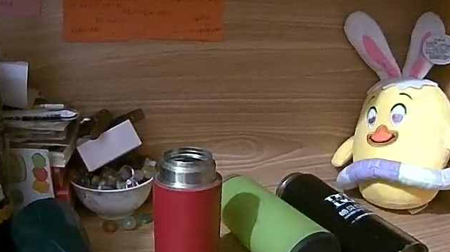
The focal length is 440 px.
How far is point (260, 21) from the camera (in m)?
0.578
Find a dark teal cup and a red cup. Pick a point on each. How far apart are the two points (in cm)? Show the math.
Dark teal cup: pixel (52, 247), depth ≈ 36.0 cm
Red cup: pixel (183, 229), depth ≈ 37.1 cm
Gap in the image plane ≈ 11.7 cm
Depth gap = 37.1 − 36.0 = 1.1 cm
Straight-line distance = √(gap in the image plane² + depth gap²) = √(11.7² + 1.1²) = 11.8 cm
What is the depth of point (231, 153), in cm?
62.5
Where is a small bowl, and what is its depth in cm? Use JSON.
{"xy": [110, 199], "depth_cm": 49.6}
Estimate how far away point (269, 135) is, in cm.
62.8
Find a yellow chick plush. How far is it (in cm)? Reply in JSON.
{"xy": [402, 144], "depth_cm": 50.9}
